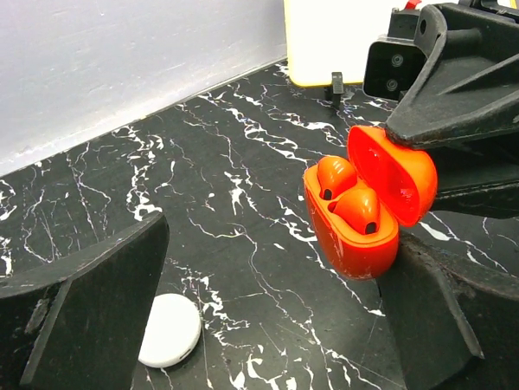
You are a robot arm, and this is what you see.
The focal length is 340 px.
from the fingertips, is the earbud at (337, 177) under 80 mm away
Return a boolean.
True
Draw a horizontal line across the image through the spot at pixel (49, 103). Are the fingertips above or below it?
In the image, the fingertips are below the spot at pixel (49, 103).
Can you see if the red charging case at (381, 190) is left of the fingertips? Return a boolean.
False
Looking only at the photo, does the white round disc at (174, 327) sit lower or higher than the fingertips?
In the photo, the white round disc at (174, 327) appears lower than the fingertips.
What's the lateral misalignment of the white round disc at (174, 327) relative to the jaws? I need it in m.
It's 0.064 m left.
